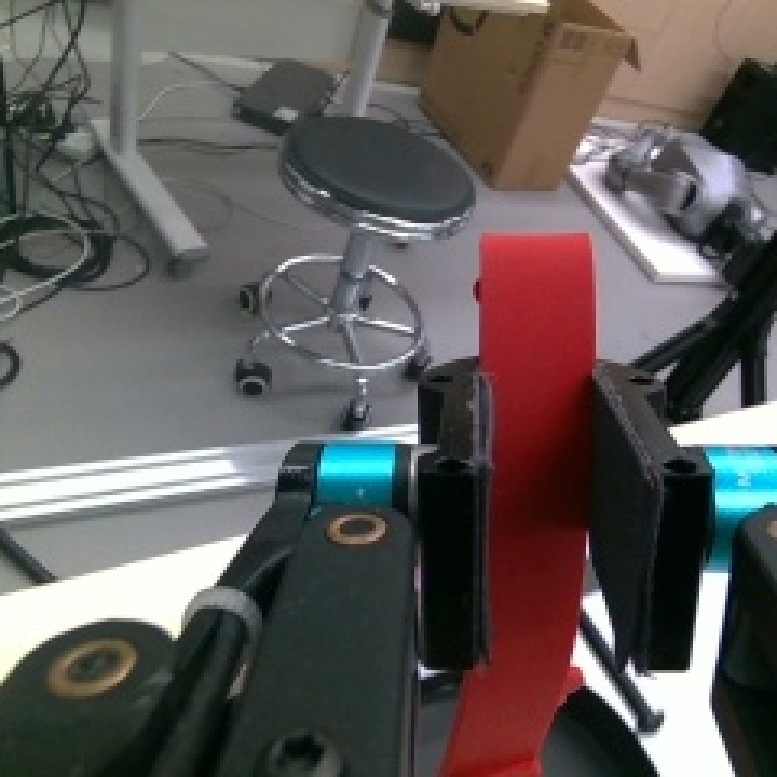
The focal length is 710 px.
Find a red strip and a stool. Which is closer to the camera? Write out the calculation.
Red strip: at (535, 267), depth ~ 10.4 cm
Stool: at (367, 173), depth ~ 108.1 cm
Depths: 10.4 < 108.1
Closer: red strip
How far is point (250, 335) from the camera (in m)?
1.390
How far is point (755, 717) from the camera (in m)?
0.069
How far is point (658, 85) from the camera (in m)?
2.823
